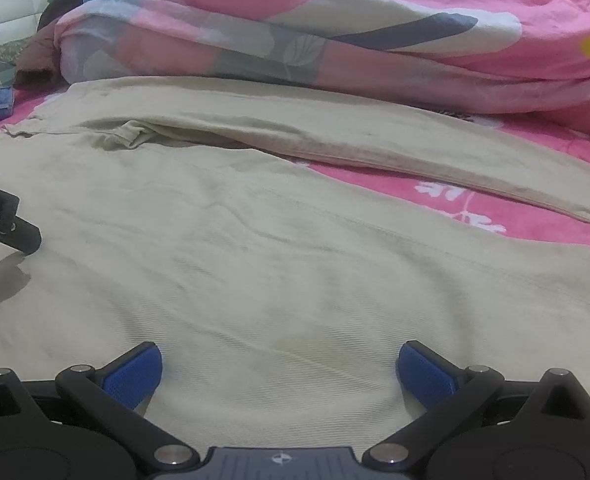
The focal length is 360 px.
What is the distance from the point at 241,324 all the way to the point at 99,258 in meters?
0.094

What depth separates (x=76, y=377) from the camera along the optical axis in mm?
78

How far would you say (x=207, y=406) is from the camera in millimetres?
123

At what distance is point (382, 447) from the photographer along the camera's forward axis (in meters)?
0.059

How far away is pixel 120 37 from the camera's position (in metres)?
0.501

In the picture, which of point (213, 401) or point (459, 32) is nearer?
point (213, 401)

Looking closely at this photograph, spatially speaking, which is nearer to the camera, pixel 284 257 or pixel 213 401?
pixel 213 401

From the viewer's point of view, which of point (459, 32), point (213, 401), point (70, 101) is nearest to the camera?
point (213, 401)

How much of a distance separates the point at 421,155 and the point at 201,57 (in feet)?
1.207

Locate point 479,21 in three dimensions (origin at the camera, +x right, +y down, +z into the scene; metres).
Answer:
(0.242, -0.287, 0.379)

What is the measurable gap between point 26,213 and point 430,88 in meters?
0.493

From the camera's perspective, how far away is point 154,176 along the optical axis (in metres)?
0.260

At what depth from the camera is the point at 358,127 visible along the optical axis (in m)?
0.383

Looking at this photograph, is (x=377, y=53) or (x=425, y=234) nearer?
(x=425, y=234)

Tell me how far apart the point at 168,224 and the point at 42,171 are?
168mm

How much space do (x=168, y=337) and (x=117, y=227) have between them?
96 mm

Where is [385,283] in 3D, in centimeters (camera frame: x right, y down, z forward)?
(4.4, 2.1, 17.6)

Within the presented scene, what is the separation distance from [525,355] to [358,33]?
424mm

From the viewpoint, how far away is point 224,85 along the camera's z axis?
1.630 ft

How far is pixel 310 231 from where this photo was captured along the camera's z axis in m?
0.210

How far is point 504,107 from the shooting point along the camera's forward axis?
468 mm

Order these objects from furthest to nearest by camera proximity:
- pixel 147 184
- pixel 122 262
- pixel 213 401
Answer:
pixel 147 184 > pixel 122 262 > pixel 213 401

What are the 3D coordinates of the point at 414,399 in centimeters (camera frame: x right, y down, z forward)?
(4.6, 6.0, 12.7)
